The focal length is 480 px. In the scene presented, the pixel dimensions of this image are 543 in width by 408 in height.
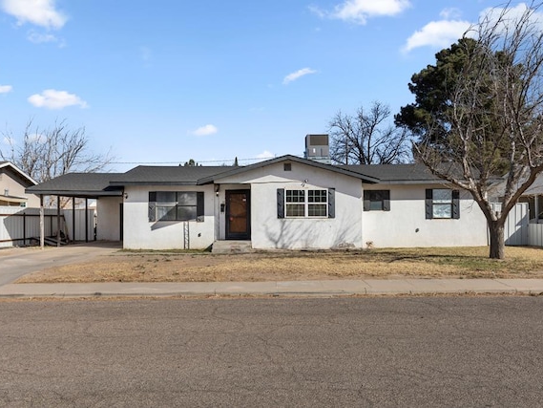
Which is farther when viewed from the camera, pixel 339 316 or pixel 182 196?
pixel 182 196

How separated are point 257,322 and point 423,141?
1304cm

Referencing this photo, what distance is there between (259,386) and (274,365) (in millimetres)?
693

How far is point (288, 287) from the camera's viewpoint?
35.6 ft

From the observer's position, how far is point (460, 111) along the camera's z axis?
1910 cm

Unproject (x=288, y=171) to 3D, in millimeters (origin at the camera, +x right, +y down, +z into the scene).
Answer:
(718, -1358, 20142)

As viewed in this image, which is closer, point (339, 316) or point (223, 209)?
point (339, 316)

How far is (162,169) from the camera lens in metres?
23.3

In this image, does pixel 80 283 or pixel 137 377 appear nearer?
pixel 137 377

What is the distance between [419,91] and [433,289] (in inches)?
1173

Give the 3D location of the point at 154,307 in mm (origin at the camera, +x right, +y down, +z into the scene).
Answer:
(-2215, 1945, 9022)

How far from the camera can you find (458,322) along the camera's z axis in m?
7.58

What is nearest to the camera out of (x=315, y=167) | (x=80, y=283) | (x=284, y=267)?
(x=80, y=283)

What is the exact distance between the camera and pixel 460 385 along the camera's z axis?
190 inches

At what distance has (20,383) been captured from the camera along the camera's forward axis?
16.0 feet

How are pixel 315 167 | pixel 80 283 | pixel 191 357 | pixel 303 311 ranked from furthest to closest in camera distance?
pixel 315 167 > pixel 80 283 > pixel 303 311 > pixel 191 357

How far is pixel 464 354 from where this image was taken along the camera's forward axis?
19.2ft

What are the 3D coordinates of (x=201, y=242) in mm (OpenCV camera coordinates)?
(-3038, 1665, 20884)

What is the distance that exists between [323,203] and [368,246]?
2.91m

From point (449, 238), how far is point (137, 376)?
61.8ft

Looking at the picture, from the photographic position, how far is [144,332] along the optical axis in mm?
7024

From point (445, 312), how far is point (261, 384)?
463 cm

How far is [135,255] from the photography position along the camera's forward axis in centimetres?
1814
